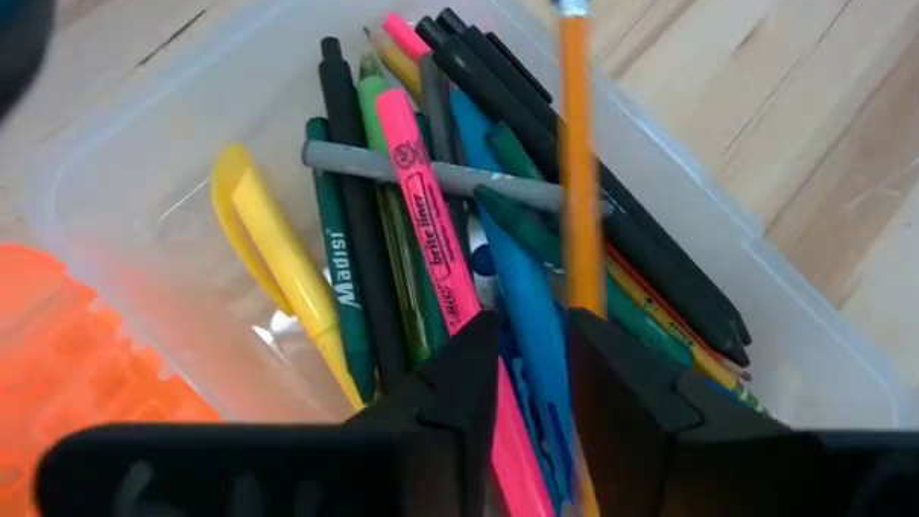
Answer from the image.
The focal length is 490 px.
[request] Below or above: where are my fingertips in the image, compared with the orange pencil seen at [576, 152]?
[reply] Below
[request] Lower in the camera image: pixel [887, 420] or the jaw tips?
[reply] Pixel [887, 420]
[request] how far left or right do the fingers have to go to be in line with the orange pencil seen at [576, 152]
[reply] Right 1.2 centimetres
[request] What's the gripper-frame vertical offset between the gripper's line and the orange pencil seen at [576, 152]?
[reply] Up 3.5 centimetres
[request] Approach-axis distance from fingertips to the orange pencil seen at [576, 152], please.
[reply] 3.1 centimetres
